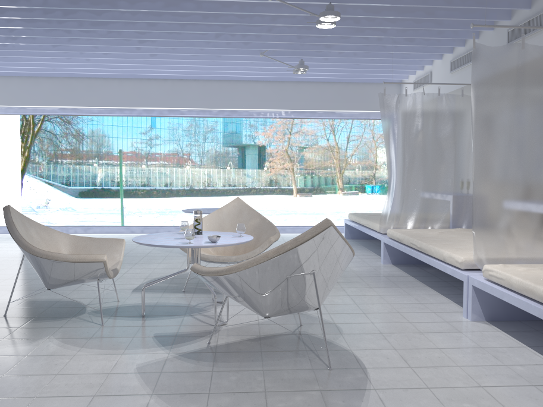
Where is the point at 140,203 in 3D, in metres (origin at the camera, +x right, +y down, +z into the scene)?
(-2.51, 0.00, 10.13)

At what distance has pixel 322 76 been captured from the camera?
8.03m

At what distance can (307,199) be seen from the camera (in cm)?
1030

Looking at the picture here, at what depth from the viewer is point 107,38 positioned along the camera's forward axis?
6136mm

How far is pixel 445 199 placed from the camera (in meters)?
5.76

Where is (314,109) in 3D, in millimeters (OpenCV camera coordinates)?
(688, -1508, 8433)

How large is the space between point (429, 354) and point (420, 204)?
307 cm

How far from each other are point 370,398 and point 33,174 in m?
9.23

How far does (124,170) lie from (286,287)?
7965 mm

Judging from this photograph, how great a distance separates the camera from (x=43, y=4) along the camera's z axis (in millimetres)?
4733

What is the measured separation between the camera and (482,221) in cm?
355

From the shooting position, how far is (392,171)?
5748 mm

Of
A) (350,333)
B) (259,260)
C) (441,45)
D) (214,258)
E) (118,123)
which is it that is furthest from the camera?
(118,123)

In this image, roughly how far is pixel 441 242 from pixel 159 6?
3.27m

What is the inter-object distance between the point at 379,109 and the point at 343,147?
1.87 metres

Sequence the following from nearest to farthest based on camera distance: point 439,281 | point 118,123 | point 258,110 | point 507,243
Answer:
point 507,243, point 439,281, point 258,110, point 118,123

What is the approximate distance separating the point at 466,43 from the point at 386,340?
419cm

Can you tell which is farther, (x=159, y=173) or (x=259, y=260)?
(x=159, y=173)

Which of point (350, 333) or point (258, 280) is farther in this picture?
point (350, 333)

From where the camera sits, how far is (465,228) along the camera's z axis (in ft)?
19.0

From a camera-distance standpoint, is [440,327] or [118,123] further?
[118,123]

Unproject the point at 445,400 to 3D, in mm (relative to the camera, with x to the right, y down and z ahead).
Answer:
(757, 855, 2288)

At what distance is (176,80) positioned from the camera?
8.30 meters
